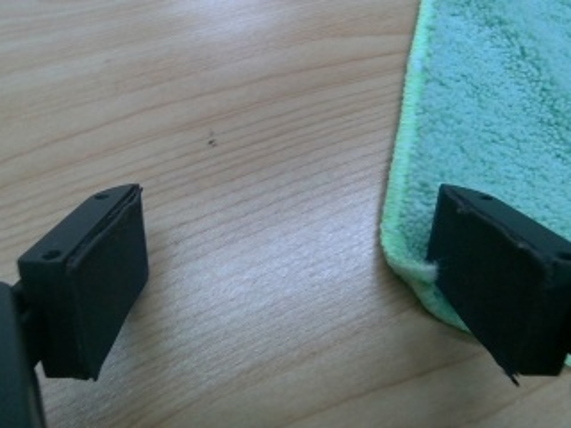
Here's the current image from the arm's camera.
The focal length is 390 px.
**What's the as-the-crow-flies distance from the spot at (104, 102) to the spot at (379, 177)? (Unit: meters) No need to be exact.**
My estimate is 0.09 meters.

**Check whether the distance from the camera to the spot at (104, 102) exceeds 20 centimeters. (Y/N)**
N

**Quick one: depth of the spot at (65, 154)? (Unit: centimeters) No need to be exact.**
11 centimeters or so.

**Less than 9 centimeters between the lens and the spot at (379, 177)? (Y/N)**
N

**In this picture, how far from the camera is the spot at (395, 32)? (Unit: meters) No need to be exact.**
Somewhere near 0.14 meters.

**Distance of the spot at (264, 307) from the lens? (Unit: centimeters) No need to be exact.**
10 centimeters.

